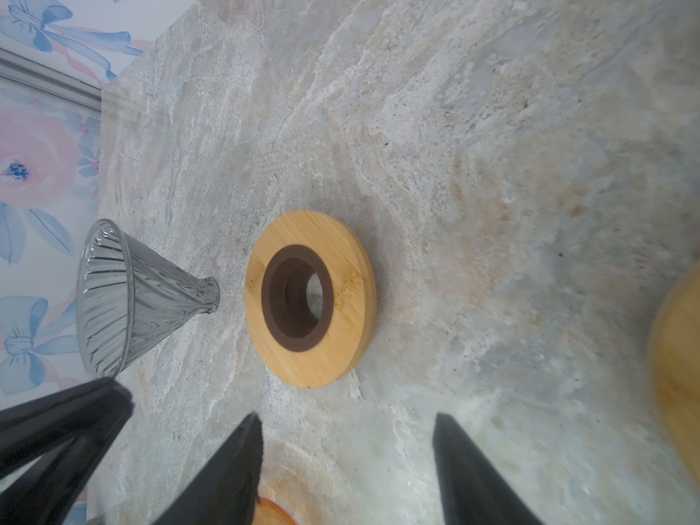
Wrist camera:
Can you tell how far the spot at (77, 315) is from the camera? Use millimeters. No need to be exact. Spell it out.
Two hundred thirty-nine millimetres
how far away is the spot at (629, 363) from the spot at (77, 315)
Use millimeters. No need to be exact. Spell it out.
Three hundred fifty-two millimetres
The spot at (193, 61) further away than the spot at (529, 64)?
Yes
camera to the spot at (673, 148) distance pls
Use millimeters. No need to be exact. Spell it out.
One hundred seven millimetres
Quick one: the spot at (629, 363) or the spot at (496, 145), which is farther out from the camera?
The spot at (496, 145)
